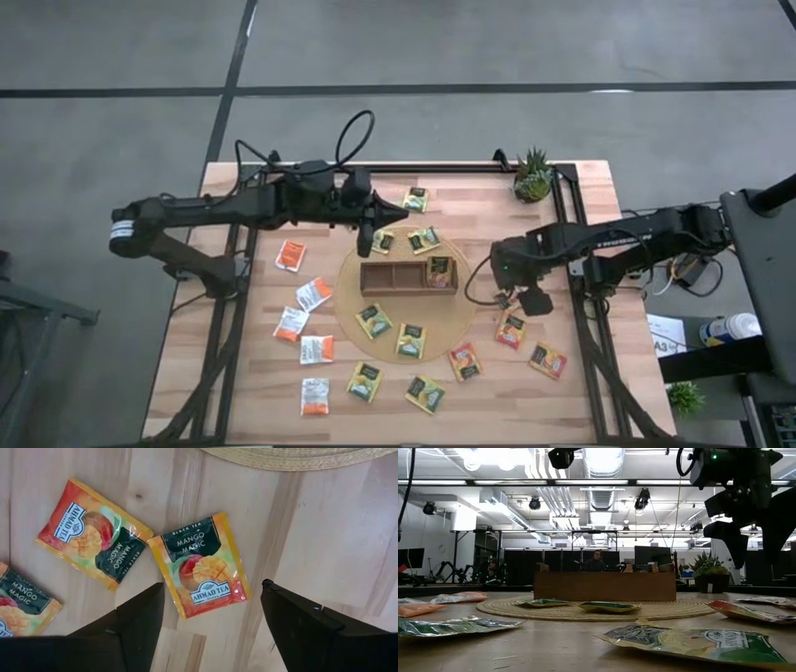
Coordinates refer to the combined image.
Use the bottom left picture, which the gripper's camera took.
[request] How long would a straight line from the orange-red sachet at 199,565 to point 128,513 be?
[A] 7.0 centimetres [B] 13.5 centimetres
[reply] A
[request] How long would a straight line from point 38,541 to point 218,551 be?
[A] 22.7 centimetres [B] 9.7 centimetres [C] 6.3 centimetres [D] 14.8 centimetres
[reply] D
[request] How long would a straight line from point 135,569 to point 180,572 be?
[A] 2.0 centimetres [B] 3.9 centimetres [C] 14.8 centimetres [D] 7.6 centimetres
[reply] B
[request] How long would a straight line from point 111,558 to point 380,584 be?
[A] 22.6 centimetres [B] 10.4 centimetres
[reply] A
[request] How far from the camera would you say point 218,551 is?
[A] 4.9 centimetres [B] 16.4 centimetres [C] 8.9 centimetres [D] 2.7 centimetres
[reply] B
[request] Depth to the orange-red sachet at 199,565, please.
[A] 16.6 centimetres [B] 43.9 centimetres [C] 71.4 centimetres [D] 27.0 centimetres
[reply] A
